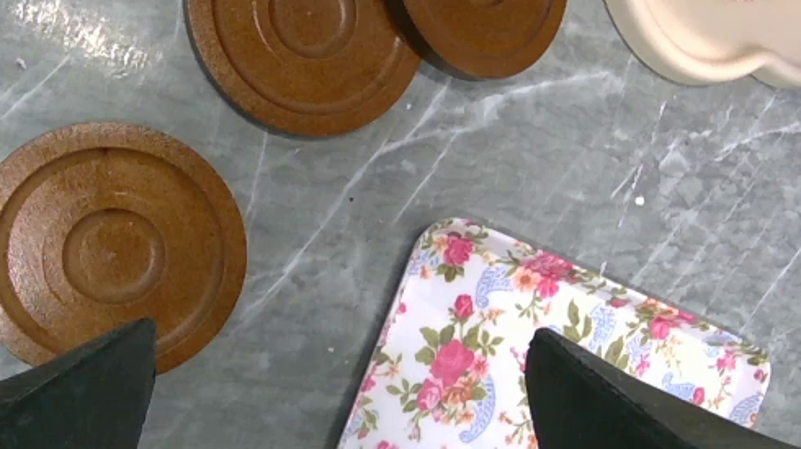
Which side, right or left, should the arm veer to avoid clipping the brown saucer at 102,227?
right
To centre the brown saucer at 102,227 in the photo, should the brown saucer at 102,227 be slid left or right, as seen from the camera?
right
